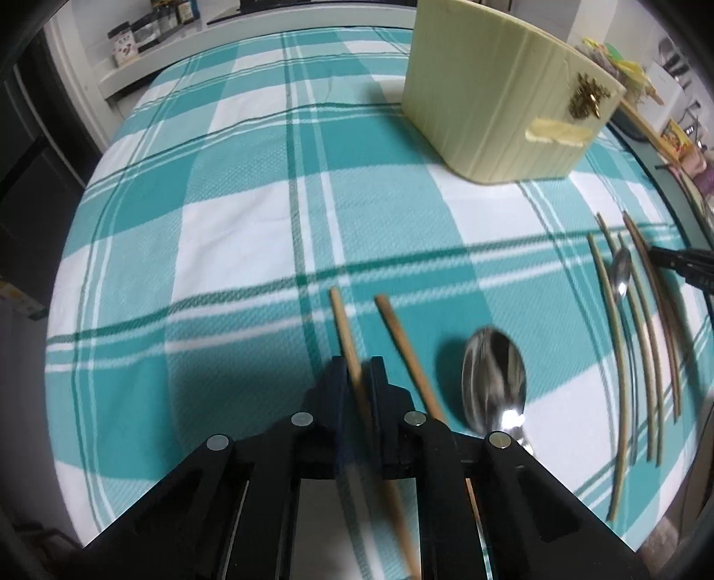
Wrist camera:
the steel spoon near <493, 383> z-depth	4.1 inches
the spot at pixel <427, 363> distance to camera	5.0 inches
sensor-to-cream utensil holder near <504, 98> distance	4.3 inches
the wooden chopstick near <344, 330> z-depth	5.2 inches
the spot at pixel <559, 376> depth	4.9 inches
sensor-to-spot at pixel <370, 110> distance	8.2 inches
